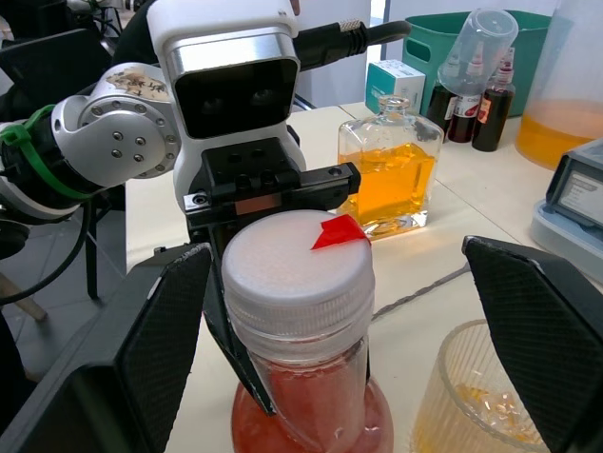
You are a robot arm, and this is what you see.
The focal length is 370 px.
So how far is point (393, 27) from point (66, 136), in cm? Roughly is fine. About 18 cm
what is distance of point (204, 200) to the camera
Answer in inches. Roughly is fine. About 5 in
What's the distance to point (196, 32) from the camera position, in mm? About 108 mm
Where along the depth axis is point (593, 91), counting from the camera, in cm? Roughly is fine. About 45 cm
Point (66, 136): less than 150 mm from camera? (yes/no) No
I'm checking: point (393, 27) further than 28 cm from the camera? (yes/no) No
